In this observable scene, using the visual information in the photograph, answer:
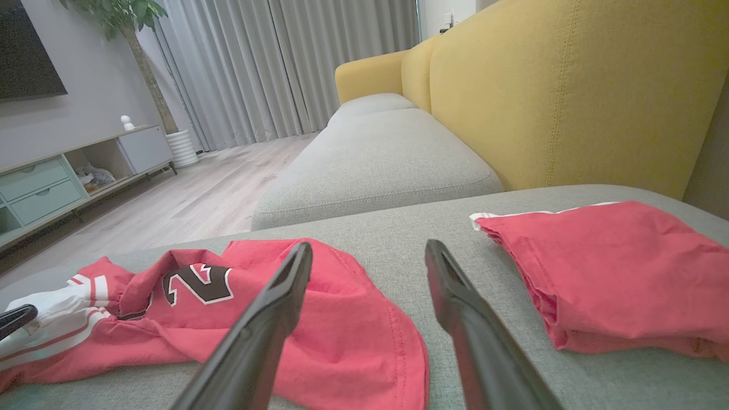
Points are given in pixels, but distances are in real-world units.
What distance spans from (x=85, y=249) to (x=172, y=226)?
19.12 inches

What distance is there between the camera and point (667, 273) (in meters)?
0.171

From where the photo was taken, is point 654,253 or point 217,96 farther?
point 217,96

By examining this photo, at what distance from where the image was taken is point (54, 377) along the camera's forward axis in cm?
21.6

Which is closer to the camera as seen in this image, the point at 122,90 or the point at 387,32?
the point at 122,90

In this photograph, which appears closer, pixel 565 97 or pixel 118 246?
pixel 565 97

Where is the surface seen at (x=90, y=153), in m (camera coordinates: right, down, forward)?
(-2.241, -0.610, 2.200)

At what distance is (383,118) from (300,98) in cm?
260.6

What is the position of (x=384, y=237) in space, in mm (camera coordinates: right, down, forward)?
(22, 11, 335)

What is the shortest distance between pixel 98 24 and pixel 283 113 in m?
1.832

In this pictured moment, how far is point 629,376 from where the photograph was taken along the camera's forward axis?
0.515 feet

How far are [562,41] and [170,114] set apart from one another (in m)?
3.539

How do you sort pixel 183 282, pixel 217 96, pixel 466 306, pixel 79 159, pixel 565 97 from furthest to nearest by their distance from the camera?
pixel 217 96
pixel 79 159
pixel 565 97
pixel 183 282
pixel 466 306

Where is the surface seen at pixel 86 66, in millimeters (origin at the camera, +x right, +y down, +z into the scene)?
(-2377, -1385, 2260)

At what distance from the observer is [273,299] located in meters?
0.083

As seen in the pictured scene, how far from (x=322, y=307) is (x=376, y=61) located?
2745 millimetres

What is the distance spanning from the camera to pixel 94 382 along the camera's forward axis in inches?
8.39

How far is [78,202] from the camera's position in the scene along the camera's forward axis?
182.4 cm

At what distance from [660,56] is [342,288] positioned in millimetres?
595

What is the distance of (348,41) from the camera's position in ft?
10.183

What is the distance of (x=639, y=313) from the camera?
0.504ft

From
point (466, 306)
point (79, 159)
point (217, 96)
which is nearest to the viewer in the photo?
point (466, 306)

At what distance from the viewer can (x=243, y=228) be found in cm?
137.3
